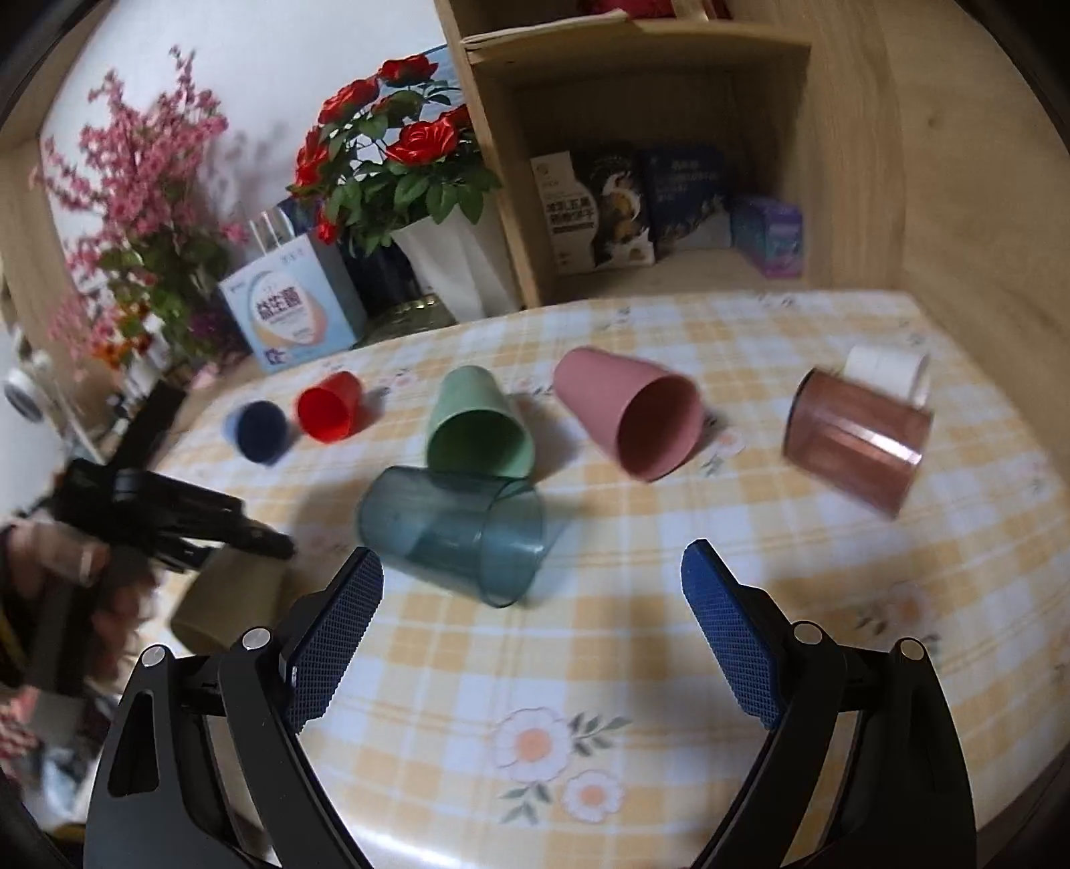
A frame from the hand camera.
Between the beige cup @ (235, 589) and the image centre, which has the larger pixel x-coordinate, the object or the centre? the centre
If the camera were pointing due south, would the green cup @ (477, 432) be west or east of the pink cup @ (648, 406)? east
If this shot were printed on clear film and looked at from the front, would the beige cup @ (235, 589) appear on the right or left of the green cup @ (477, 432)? left
